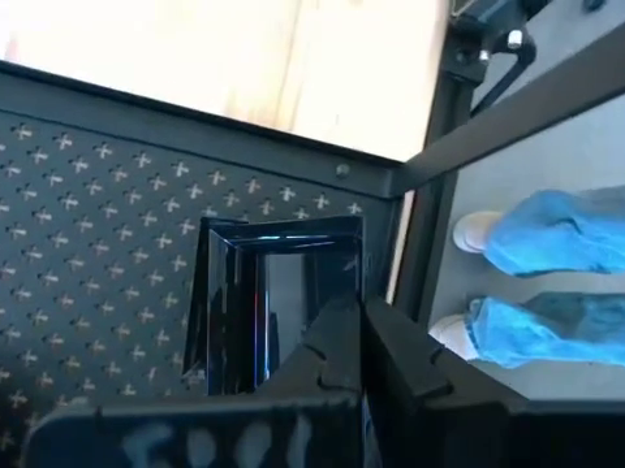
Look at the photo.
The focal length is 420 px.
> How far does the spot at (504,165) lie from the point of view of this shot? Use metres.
1.124 metres
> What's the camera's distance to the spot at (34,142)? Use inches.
6.9 inches
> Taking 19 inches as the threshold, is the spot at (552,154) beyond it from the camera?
Yep
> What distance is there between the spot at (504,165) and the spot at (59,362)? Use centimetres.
116.1 centimetres
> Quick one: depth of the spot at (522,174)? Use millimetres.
1124 millimetres
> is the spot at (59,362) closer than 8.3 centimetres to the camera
Nope
